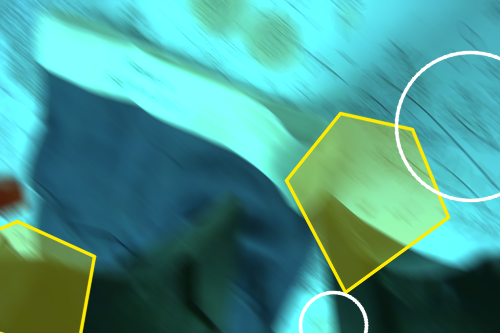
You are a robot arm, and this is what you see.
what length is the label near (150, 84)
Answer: Roughly 6.2cm.
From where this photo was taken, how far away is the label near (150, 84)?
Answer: Roughly 19.9cm.
